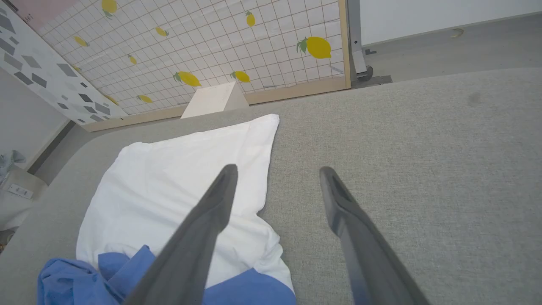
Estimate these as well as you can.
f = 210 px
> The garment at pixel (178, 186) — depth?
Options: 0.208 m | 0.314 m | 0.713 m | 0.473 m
0.314 m
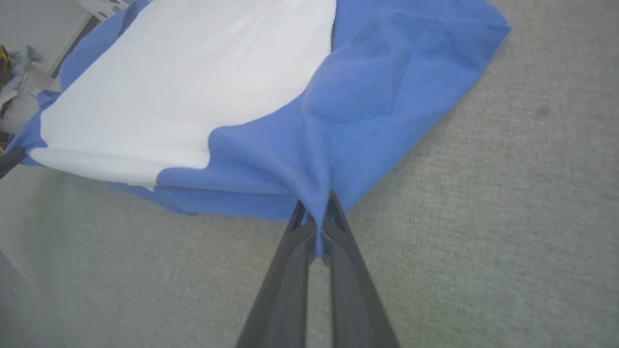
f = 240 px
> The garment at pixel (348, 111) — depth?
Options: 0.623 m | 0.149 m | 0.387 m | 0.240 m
0.149 m
